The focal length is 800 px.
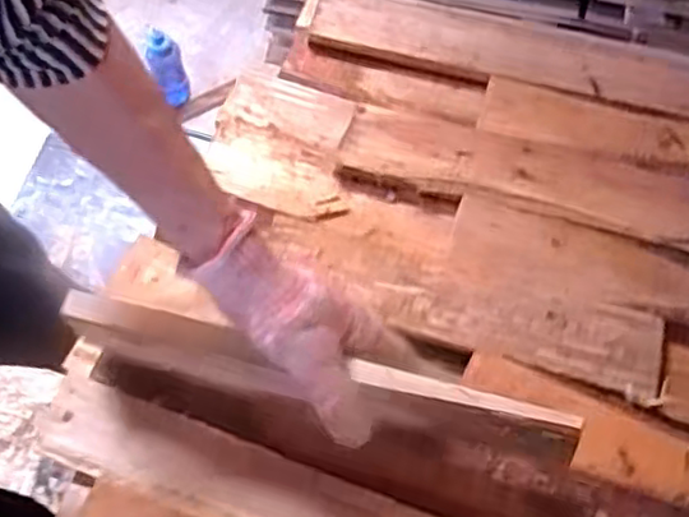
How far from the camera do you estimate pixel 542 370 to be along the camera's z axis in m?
0.595

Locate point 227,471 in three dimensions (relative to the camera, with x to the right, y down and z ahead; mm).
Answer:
(-83, 151, 561)

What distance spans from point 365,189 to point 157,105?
290 mm

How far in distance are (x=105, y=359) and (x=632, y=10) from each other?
0.948 metres

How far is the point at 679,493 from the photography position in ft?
1.860

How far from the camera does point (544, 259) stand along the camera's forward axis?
24.83 inches

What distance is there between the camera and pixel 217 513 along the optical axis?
0.551m

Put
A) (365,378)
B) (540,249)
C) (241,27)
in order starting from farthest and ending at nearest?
(241,27), (540,249), (365,378)

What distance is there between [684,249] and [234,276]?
1.226 ft

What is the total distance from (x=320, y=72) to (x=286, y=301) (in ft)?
1.078

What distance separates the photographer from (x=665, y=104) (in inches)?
27.06

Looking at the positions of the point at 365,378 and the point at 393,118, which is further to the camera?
the point at 393,118

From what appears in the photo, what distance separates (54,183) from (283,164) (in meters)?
0.847

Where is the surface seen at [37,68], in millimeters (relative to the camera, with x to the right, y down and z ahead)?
(-151, -93, 382)

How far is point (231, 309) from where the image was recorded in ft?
1.587

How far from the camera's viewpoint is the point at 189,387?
0.579 m

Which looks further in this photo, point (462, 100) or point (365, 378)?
point (462, 100)

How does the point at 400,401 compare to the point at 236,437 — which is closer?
the point at 400,401

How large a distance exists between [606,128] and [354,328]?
319 millimetres

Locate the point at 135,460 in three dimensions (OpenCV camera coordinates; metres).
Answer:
(-0.150, 0.145, 0.567)

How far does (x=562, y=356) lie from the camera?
59.8 cm

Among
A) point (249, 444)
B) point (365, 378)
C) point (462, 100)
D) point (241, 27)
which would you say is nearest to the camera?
point (365, 378)

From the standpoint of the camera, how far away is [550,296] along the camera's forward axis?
0.615m
